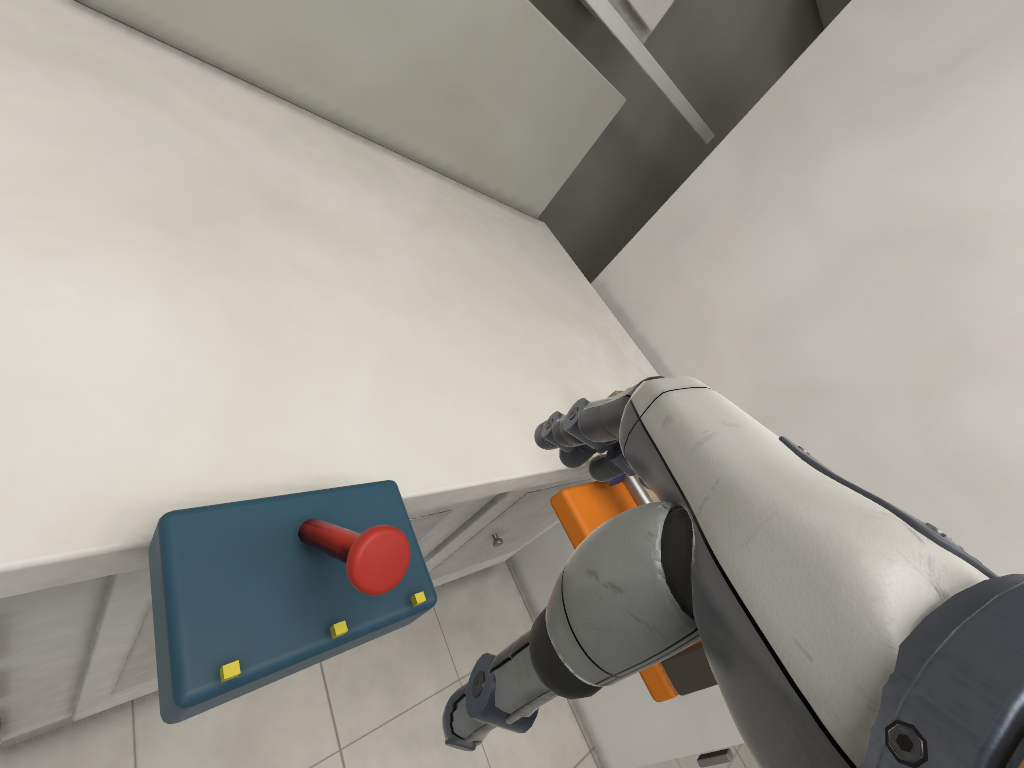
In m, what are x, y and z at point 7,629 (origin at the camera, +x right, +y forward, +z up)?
(-0.511, 0.448, -0.249)

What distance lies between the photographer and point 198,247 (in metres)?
0.526

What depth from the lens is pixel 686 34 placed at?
1.665 meters

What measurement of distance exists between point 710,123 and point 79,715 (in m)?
2.800

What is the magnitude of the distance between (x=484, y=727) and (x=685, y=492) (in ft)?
0.324

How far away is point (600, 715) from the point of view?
4.590 ft

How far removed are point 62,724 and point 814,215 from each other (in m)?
1.862

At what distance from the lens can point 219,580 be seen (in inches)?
11.22

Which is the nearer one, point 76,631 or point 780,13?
point 76,631

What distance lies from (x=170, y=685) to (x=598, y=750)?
158.9 cm

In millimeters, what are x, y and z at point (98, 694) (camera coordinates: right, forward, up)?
(-660, 705, -496)

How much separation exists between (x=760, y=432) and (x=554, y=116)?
4.452ft

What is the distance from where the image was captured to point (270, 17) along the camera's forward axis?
0.808 m

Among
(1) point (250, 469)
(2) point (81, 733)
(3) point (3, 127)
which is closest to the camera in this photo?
(1) point (250, 469)

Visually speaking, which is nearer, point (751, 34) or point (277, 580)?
point (277, 580)

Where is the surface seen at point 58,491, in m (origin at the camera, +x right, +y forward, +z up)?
(-0.317, 0.308, -0.075)

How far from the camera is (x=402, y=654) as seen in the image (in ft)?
4.083

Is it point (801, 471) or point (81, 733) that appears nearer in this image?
point (801, 471)

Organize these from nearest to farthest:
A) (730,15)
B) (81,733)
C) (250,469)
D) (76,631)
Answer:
(250,469), (76,631), (81,733), (730,15)

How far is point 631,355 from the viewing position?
1213mm

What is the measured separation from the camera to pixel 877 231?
0.970 metres

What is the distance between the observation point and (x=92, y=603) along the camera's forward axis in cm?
48.4

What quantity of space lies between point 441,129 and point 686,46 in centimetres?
123.0
